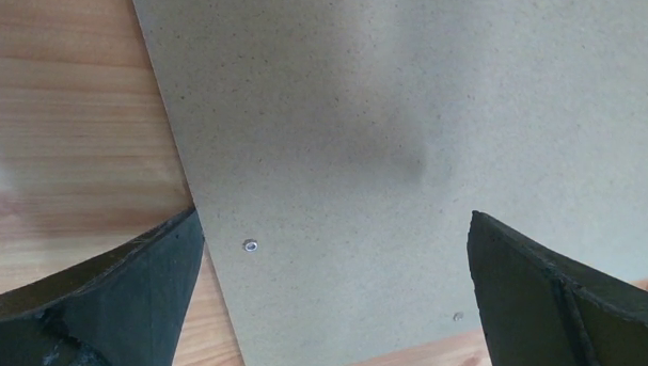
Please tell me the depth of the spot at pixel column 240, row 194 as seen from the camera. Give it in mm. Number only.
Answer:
153
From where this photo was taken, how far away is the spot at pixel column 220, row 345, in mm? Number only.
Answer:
194
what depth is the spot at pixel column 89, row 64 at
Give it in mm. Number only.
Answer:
116
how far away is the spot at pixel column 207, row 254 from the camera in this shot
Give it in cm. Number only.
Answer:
16.5
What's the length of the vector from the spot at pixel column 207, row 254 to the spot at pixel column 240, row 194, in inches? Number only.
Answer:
1.1
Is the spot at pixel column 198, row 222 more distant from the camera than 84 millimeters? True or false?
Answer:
True
